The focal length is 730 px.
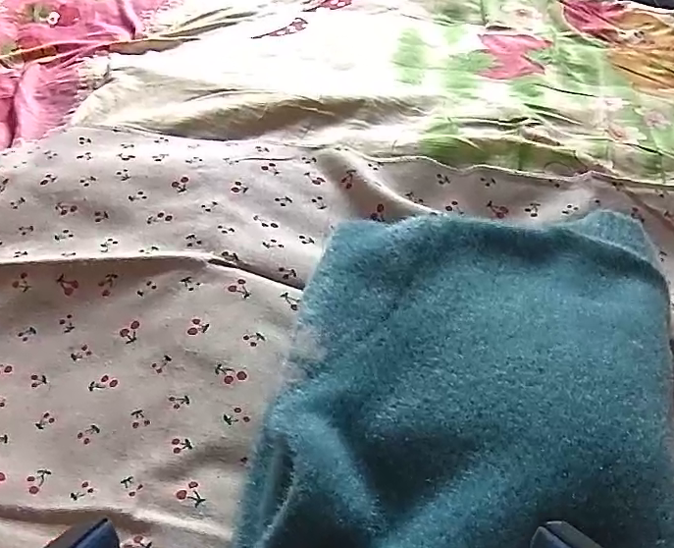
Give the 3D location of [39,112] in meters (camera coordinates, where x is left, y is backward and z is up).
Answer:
(0.315, -0.727, 0.179)

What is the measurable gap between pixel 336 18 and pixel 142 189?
19.07 inches

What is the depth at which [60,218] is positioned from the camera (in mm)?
524

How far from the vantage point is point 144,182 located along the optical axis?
551mm

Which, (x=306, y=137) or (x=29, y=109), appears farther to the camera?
(x=29, y=109)

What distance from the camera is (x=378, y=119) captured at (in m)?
0.68

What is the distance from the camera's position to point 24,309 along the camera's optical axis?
0.47 metres

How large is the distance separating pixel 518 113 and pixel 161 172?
0.34 meters

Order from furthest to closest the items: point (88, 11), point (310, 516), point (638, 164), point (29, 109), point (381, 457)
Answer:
1. point (88, 11)
2. point (29, 109)
3. point (638, 164)
4. point (381, 457)
5. point (310, 516)

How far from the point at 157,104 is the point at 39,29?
405 mm

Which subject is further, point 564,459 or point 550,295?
point 550,295

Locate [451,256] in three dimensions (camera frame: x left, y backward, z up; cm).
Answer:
(-6.7, -42.9, 1.1)

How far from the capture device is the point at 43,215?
525 millimetres

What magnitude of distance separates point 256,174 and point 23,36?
0.57 m

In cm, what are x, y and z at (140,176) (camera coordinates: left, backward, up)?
(15.2, -55.5, 7.8)

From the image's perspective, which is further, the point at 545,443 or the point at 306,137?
the point at 306,137

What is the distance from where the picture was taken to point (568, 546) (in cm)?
12.3

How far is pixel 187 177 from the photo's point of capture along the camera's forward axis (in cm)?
55.7

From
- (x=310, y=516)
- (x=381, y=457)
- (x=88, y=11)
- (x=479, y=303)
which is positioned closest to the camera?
(x=310, y=516)

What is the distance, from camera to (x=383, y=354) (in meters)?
0.37

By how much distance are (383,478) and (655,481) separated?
0.407ft

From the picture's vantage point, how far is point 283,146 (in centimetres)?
61.4

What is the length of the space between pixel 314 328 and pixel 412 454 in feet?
0.29
